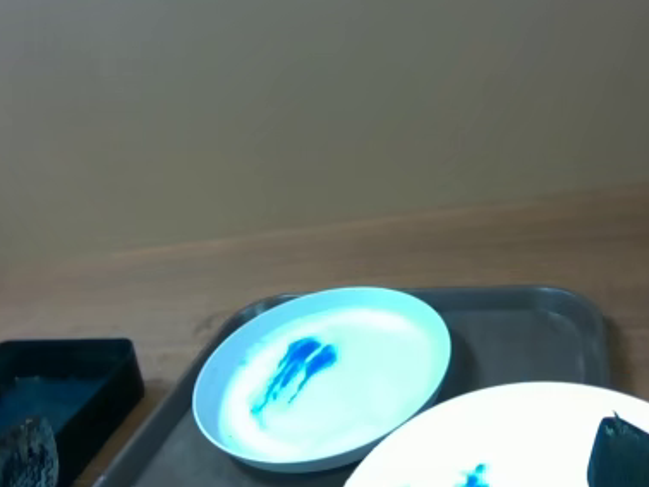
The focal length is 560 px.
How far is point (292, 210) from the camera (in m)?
0.68
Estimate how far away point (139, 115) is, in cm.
66.3
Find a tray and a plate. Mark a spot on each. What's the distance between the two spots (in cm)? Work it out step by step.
Tray: at (527, 331), depth: about 39.2 cm
Plate: at (325, 371), depth: about 40.9 cm
Offset across the image: about 14.6 cm
Depth offset = 40.9 - 39.2 = 1.7 cm
Distance = sqrt(offset across the image^2 + depth offset^2) = sqrt(14.6^2 + 1.7^2) = 14.7 cm
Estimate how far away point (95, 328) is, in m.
0.58
